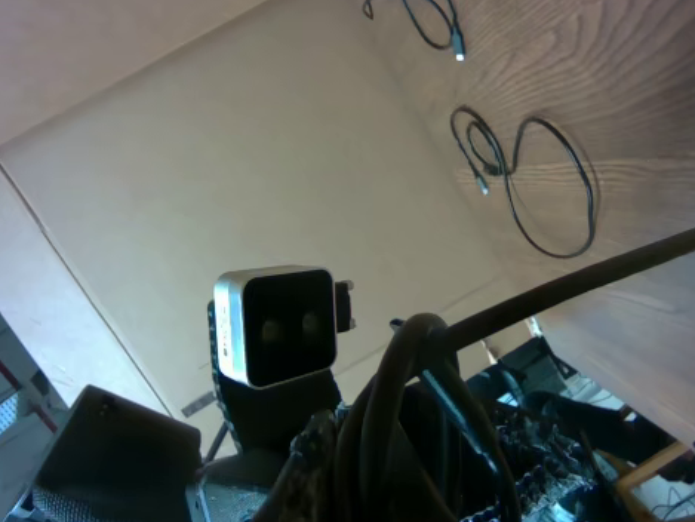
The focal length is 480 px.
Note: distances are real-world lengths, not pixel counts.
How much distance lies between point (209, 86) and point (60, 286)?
42.9 cm

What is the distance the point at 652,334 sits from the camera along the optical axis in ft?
1.708

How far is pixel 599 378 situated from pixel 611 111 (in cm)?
53.8

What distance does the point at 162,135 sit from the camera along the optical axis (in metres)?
0.821

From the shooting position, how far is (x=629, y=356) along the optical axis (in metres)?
0.613

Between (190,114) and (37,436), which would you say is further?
(37,436)

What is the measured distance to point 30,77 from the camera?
23.11 inches

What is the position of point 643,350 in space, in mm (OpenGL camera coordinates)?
(357, -108, -561)

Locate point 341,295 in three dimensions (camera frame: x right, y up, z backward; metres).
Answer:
(-0.002, -0.015, -0.206)

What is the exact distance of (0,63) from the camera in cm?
53.0

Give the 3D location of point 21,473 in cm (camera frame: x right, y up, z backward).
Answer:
(-171.2, -111.9, -259.5)

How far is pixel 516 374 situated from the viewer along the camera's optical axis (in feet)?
10.263

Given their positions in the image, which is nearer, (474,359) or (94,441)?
(94,441)

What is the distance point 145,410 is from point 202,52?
72.4 centimetres

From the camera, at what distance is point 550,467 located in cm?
15.4

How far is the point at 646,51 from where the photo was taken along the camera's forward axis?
310 millimetres

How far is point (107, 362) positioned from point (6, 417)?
2088 mm

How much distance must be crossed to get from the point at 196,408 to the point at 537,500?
2.723 ft

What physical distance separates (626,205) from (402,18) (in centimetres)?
41.0

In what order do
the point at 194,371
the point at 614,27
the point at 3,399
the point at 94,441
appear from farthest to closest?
1. the point at 3,399
2. the point at 194,371
3. the point at 614,27
4. the point at 94,441

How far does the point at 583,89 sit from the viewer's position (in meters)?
0.394

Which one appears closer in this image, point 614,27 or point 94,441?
point 94,441

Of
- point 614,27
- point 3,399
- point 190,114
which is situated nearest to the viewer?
point 614,27
